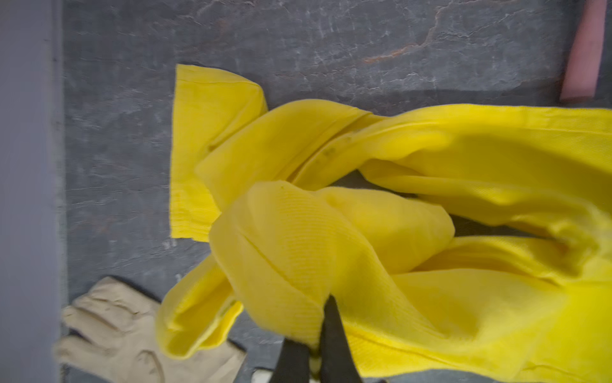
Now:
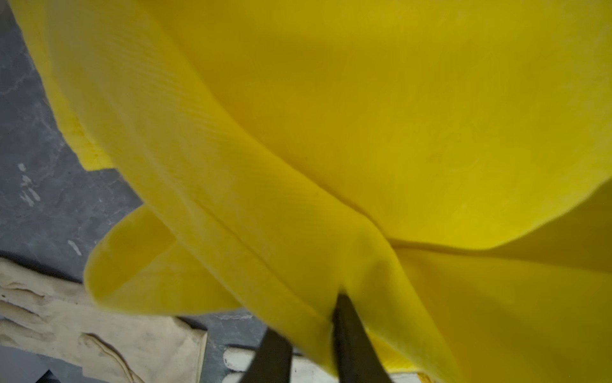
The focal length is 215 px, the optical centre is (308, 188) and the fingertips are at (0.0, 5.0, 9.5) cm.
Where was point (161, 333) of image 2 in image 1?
[210, 353]
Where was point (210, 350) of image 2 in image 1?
[241, 373]
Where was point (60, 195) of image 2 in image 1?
[191, 245]
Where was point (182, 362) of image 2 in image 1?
[216, 381]
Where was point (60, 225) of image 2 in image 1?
[178, 263]
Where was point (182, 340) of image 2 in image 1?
[227, 358]
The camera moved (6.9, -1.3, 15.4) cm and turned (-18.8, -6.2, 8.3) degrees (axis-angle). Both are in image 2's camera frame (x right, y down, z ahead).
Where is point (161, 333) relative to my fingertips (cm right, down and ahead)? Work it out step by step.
Match in image 1: (210, 353)
Lens distortion: small
Corrected for the turn = (210, 353) rotated by (18.8, 6.2, -8.3) degrees = (266, 265)
Parallax in x = 266 - 161 = 105 px
Pixels from centre = 266 - 308 = -42 px
Depth = (focal length * move right - pixels from centre * move ahead) / parallax = (215 * 6.9 - (-42) * 15.4) / 105 = (1483.5 - (-646.8)) / 105 = 2130.3 / 105 = 20.3 cm
Right of the camera ~ -13.9 cm
Down from the camera ~ 12.8 cm
From the fingertips = (right, down, depth) - fingertips = (-13.9, 12.8, 20.3) - (0.0, 5.0, 9.5) = (-13.9, 7.8, 10.8) cm
Would closing now pinch that exact spot? no
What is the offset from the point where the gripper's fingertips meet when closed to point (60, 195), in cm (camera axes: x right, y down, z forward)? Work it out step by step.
Match in image 1: (191, 245)
Lens distortion: small
Corrected for the turn = (191, 245) rotated by (18.8, 6.2, -8.3) degrees = (227, 186)
Parallax in x = 227 - 60 = 167 px
Pixels from centre = 227 - 308 = -81 px
Depth = (focal length * move right - pixels from centre * move ahead) / parallax = (215 * 6.9 - (-81) * 15.4) / 167 = (1483.5 - (-1247.4)) / 167 = 2730.9 / 167 = 16.4 cm
Right of the camera ~ -19.0 cm
Down from the camera ~ 0.4 cm
From the fingertips = (right, down, depth) - fingertips = (-19.0, 0.4, 16.4) - (0.0, 5.0, 9.5) = (-19.0, -4.6, 6.9) cm
Would closing now pinch that exact spot? no
